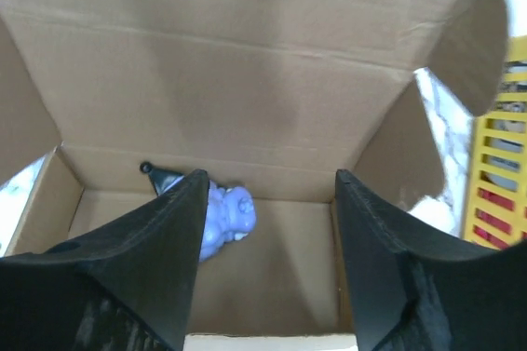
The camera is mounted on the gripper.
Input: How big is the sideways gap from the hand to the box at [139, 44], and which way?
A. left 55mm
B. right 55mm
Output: A
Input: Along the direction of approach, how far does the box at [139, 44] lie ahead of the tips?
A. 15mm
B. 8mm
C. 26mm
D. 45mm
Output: D
